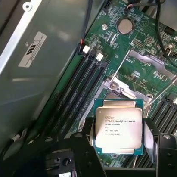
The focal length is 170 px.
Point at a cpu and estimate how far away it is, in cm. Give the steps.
Position in the image: (118, 127)
Edge pixels: (117, 99), (117, 154)
Size in the image = 154 − 99 = 55 px
Actual size ≈ 4.6 cm
Depth = focal length × actual size / size in the image = 170 × 4.6 / 55 = 14.2 cm
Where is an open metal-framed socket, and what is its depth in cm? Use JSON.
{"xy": [128, 92], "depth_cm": 22.5}
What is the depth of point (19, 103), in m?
0.167
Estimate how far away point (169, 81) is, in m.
0.233
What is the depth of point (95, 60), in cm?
22.5
